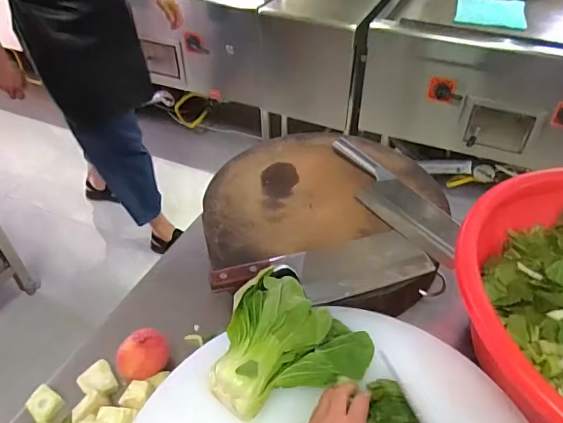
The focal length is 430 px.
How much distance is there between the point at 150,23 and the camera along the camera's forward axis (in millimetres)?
2008

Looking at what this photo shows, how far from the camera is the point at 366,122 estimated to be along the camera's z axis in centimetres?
243.2

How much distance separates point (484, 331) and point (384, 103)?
2040 mm

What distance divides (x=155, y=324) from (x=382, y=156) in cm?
48.3

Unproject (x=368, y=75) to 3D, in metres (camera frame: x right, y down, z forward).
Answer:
(0.459, -0.712, 2.253)

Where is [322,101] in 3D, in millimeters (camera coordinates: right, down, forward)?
(228, -604, 2383)

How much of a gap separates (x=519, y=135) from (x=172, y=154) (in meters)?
1.735

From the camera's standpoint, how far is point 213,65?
88.62 inches

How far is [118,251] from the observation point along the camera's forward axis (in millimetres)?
1852

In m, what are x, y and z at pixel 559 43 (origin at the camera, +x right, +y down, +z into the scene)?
(0.984, -0.594, 1.498)

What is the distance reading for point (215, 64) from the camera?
224.1 centimetres

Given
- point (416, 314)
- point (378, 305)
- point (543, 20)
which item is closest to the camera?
point (378, 305)

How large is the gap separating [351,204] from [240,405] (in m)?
0.382

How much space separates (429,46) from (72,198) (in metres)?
1.818

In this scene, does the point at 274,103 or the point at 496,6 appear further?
the point at 274,103

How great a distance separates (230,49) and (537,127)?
1293mm

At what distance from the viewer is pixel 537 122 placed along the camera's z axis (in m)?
1.555

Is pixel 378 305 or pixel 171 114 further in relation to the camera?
pixel 171 114

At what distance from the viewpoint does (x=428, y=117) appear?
89.68 inches

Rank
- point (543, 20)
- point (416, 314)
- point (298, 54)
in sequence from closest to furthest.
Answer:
point (416, 314)
point (543, 20)
point (298, 54)

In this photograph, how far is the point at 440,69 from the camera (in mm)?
2084

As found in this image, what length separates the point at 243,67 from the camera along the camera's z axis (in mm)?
2259
